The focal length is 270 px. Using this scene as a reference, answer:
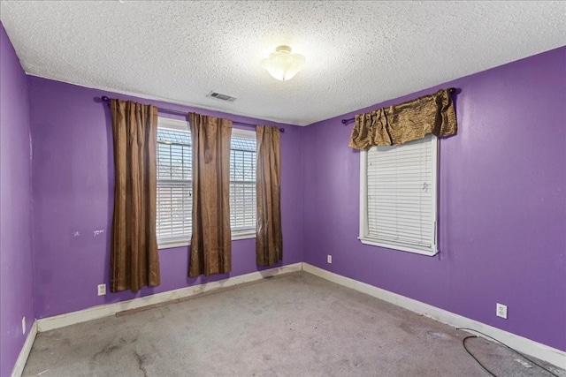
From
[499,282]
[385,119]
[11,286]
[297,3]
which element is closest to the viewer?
[297,3]

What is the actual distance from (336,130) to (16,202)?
3476mm

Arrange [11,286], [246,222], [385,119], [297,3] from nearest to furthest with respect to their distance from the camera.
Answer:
[297,3] < [11,286] < [385,119] < [246,222]

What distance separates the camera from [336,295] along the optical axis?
3.43 meters

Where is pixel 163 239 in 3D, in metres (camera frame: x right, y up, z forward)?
(-1.42, -0.61, 3.26)

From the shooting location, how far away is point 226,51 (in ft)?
6.95

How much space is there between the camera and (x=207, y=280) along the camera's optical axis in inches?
140

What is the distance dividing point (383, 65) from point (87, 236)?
10.7 ft

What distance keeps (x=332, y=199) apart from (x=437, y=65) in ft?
7.07

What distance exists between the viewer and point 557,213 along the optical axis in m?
2.06

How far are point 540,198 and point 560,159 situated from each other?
0.31 metres

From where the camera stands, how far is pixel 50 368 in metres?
2.02

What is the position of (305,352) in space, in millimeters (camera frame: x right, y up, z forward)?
(183, -1333, 2229)

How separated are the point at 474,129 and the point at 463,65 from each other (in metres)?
0.58

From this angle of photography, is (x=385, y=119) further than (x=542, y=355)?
Yes

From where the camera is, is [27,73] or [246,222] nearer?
[27,73]

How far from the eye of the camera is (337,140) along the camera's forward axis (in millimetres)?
3945

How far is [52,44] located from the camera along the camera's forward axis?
2.01m

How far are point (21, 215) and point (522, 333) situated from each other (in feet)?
13.5

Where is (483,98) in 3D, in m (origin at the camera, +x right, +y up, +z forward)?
(1.80, 0.81, 2.46)

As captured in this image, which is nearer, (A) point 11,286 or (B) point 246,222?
(A) point 11,286

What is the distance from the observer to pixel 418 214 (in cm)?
301

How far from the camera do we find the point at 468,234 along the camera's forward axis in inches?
101
